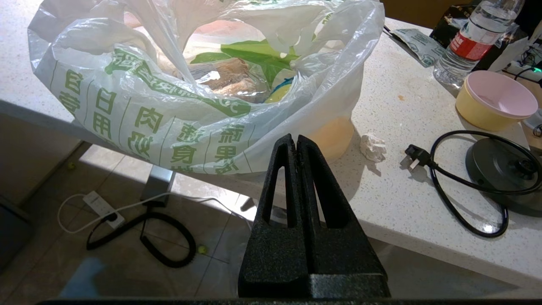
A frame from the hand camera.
> So how far away from us is pixel [62, 219] in this picture? [centimeters]
114.7 centimetres.
> How far off is pixel [134, 57] from whoever took this picture? [centimeters]
31.8 centimetres, roughly.
> If I'm looking through this camera, how far away is pixel [162, 49]? [centimeters]
I'd estimate 36.4 centimetres.
> Compared to pixel [288, 105], how much farther from the lens is pixel [410, 155]? [centimeters]
9.1 centimetres farther.
> Give the depth of pixel [272, 139] relative to the camera. [centimeters]
Pixel [272, 139] sits about 30.7 centimetres away.
> Could you estimate how far pixel [89, 40] is from the camera? [centimeters]
It's about 32.2 centimetres away.
